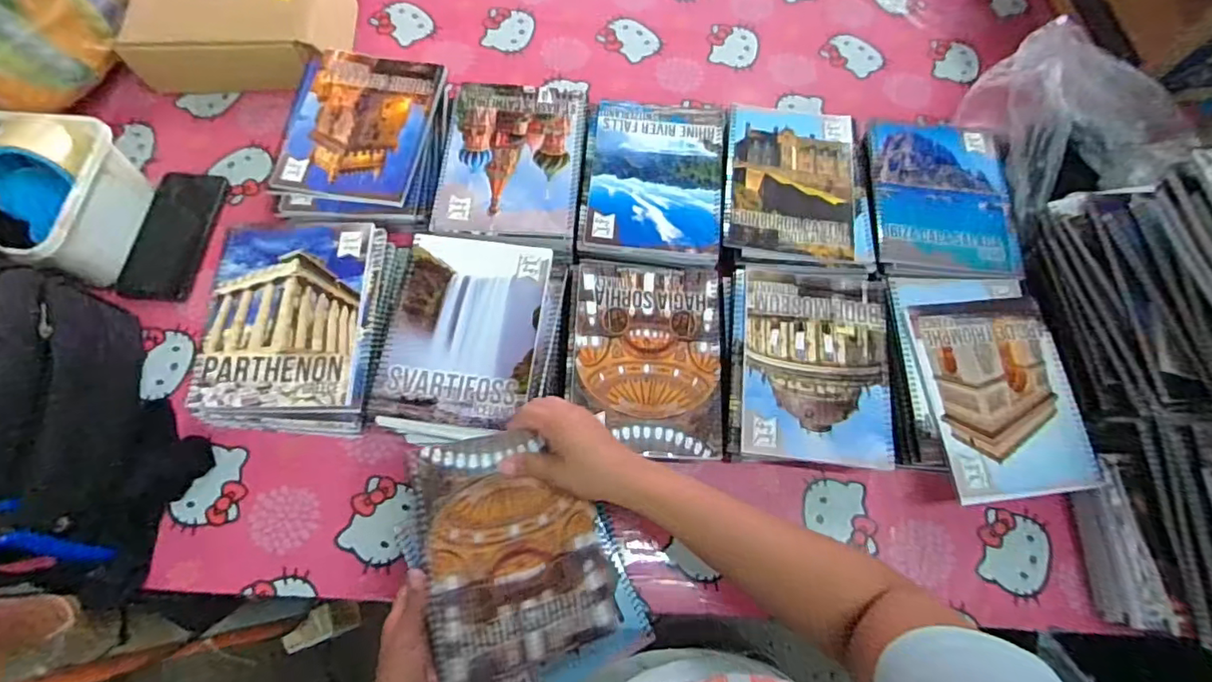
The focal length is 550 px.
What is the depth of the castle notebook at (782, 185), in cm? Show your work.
Opposite edges: (790, 112), (790, 261)
Physical span ≈ 17.1 cm
Apparent span = 261 - 112 = 149 px
Depth = focal length · physical span / apparent span = 550 · 17.1 / 149 = 63.1 cm
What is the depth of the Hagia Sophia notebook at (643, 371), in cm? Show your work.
Opposite edges: (646, 265), (646, 456)
Physical span ≈ 19.4 cm
Apparent span = 456 - 265 = 191 px
Depth = focal length · physical span / apparent span = 550 · 19.4 / 191 = 55.9 cm
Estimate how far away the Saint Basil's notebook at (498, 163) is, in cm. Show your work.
Opposite edges: (516, 85), (501, 236)
Physical span ≈ 17.2 cm
Apparent span = √((516 - 501)² + (236 - 85)²) = 152 px
Depth = focal length · physical span / apparent span = 550 · 17.2 / 152 = 62.2 cm
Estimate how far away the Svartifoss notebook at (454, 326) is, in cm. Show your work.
Opposite edges: (498, 241), (445, 440)
Physical span ≈ 20.8 cm
Apparent span = √((498 - 445)² + (440 - 241)²) = 206 px
Depth = focal length · physical span / apparent span = 550 · 20.8 / 206 = 55.5 cm
